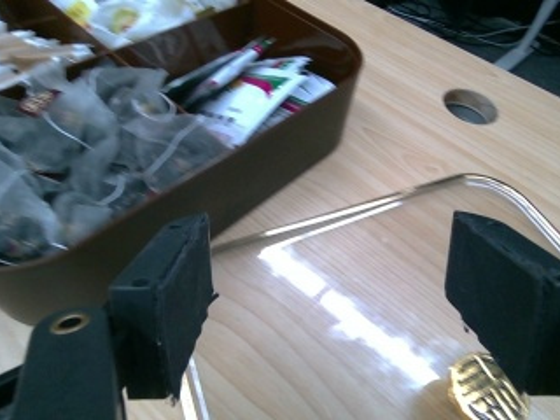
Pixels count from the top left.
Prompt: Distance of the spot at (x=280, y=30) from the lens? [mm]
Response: 298 millimeters

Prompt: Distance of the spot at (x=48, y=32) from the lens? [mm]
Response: 295 millimeters

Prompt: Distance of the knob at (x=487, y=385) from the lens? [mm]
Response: 161 millimeters

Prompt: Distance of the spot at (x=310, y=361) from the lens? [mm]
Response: 191 millimeters

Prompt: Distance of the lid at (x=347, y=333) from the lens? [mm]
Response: 201 millimeters

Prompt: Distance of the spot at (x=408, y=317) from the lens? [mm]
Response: 208 millimeters

